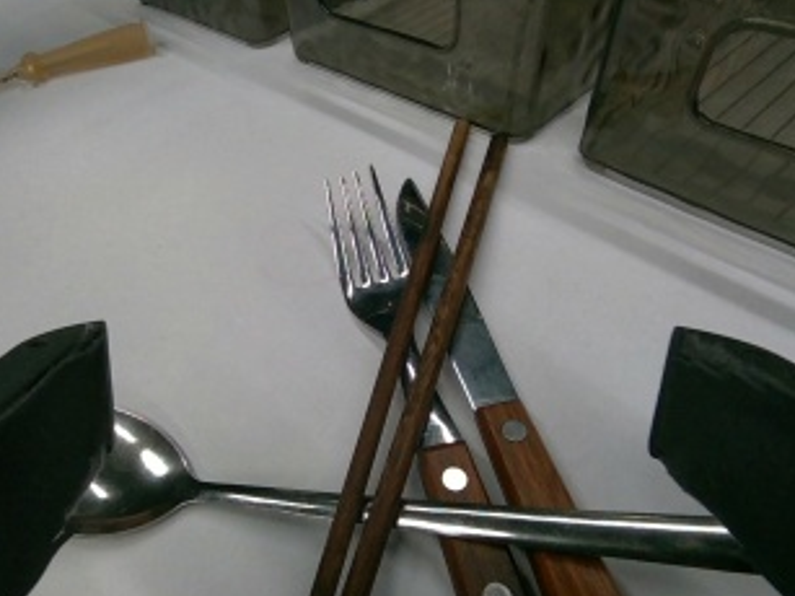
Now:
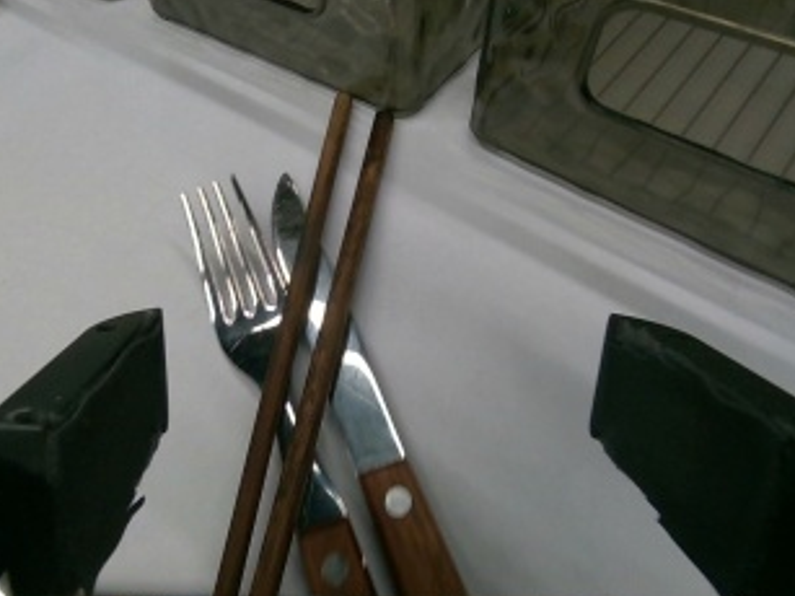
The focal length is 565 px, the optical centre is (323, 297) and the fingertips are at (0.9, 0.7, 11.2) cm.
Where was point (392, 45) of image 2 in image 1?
[513, 79]
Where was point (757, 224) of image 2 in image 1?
out of view
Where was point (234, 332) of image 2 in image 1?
[360, 295]
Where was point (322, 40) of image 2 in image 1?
[448, 75]
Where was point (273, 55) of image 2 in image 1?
[400, 90]
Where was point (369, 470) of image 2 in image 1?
[485, 406]
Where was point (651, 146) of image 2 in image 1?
[765, 160]
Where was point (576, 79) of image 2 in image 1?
[687, 100]
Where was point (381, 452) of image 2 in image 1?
[497, 394]
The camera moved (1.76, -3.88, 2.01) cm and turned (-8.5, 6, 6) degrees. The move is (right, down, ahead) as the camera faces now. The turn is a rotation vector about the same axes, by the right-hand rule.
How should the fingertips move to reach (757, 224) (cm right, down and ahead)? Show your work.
In image 1: out of view, so can't triangulate
Depth ≈ 14.4 cm
Right of the camera = (x - centre x) * depth / focal length = (757 - 323) * 14.4 / 565 = 11.1 cm
Down from the camera = (y - centre y) * depth / focal length = (224 - 297) * 14.4 / 565 = -1.9 cm
From the fingertips = (right, down, depth) - fingertips = (11.1, -1.9, 14.4) - (0.9, 0.7, 11.2) = (10.2, -2.6, 3.2) cm
Between the fingers? no
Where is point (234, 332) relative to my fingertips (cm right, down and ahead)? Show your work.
In image 1: (360, 295)
Lens distortion: small
With the camera's turn undone = (360, 295) rotated by (8.5, -6, -6) degrees = (296, 210)
Disparity in y = 210 - 332 = -122 px
Pixels from centre = 210 - 297 = -87 px
Depth = (focal length * move down - pixels from centre * move ahead) / disparity = (565 * (-3.88) - (-87) * 2.01) / (-122) = (-2192.2 - (-174.87)) / (-122) = -2017.33 / (-122) = 16.5 cm
Right of the camera = (x - centre x) * depth / focal length = (234 - 323) * 16.5 / 565 = -2.6 cm
Down from the camera = (y - centre y) * depth / focal length = (332 - 297) * 16.5 / 565 = 1.0 cm
From the fingertips = (right, down, depth) - fingertips = (-2.6, 1.0, 16.5) - (0.9, 0.7, 11.2) = (-3.5, 0.3, 5.3) cm
Between the fingers? no
